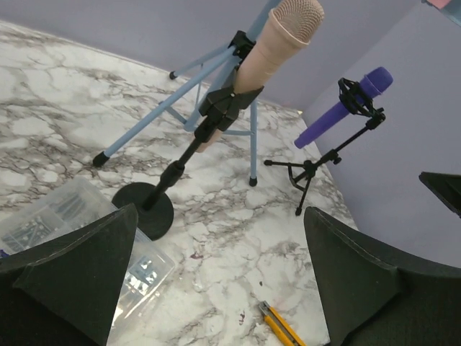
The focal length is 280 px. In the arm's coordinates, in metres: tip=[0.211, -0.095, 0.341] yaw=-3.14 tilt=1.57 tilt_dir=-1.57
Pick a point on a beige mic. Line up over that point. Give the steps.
Beige mic: at (293, 21)
Going straight down, the gripper lands at: (86, 328)
Gap right in the image ≈ 0.045 m
Gap up in the image ≈ 0.202 m
Image right, in the arm's axes = (cos(yaw), sin(yaw)) = (cos(-3.14), sin(-3.14)) = (-1.000, -0.002)
Image up, in the arm's axes = (-sin(yaw), cos(yaw)) = (0.002, -1.000)
Move = gap right × image right + gap up × image up = 0.045 × (-1.000, -0.002) + 0.202 × (0.002, -1.000) = (-0.045, -0.202) m
Goal = tip + move = (0.211, -0.095) + (-0.045, -0.202) = (0.166, -0.297) m
Length of the move = √((-0.045)² + (-0.202)²) = 0.207 m
Lined up already (within 0.02 m)? 0.207 ≥ 0.02, so no
